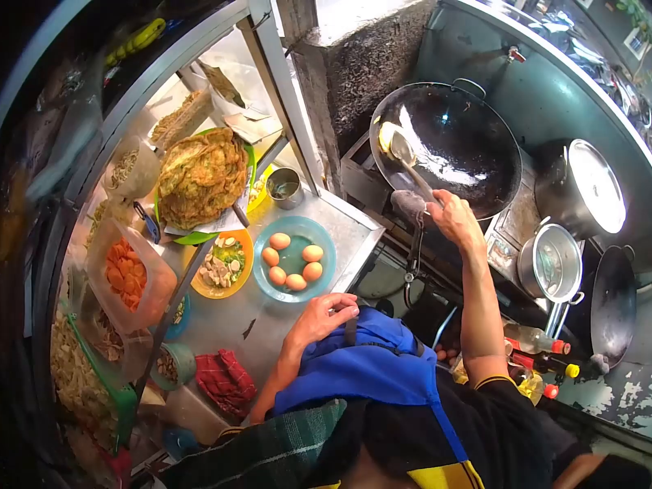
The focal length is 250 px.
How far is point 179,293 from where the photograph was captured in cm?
39.0

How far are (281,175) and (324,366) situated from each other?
0.478m

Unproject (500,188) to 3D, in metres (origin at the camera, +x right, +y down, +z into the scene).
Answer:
(0.521, -0.176, 0.607)

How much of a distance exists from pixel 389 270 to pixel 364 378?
1104 millimetres

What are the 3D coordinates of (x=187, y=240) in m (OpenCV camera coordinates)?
(-0.232, -0.008, 0.372)

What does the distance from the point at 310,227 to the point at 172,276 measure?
0.366 metres

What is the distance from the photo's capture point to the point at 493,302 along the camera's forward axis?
324 millimetres

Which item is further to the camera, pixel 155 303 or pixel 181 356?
pixel 181 356

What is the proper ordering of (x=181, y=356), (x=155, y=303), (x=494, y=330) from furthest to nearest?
(x=181, y=356) → (x=155, y=303) → (x=494, y=330)

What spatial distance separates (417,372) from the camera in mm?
283

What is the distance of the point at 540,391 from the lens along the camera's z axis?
361mm

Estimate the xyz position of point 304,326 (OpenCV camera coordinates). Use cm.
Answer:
(-4.0, 14.7, 43.7)

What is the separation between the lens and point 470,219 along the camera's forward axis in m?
0.361

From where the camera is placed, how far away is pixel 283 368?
405mm

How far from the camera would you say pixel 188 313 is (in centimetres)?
63.4

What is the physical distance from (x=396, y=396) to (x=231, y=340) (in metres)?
0.553

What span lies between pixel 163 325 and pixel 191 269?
0.129 meters

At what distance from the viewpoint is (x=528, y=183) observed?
2.128 ft

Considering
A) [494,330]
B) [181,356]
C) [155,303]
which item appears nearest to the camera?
[494,330]

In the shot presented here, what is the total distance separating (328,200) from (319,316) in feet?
1.158

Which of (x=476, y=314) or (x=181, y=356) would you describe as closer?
(x=476, y=314)

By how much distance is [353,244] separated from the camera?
0.655m
